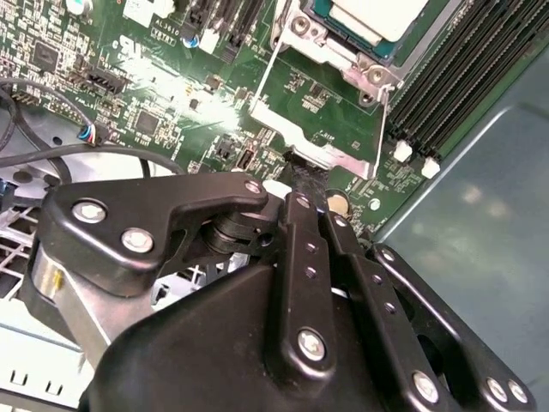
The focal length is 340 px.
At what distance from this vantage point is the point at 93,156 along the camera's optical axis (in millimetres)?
220

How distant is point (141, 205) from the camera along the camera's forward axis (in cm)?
8.0

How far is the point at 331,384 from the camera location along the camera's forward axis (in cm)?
6.5

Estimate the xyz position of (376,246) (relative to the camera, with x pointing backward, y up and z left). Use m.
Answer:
(-0.126, -0.016, -0.038)

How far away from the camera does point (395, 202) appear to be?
0.221m

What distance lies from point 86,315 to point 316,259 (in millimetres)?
54

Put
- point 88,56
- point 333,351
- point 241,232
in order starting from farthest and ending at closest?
point 88,56
point 241,232
point 333,351

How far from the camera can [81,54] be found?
0.574 feet

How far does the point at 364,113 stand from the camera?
190mm

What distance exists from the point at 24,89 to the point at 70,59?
34mm

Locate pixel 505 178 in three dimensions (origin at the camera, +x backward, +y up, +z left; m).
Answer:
(-0.162, 0.013, -0.112)

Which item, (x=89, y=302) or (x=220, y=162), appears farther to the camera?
(x=220, y=162)

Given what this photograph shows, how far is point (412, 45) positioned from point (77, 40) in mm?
169

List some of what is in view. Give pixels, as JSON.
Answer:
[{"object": "cpu cover", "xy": [330, 150]}]

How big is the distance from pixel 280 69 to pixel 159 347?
0.157m

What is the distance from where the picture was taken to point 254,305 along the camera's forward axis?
0.074 meters

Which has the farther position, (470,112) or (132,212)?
(470,112)

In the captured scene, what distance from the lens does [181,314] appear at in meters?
0.063
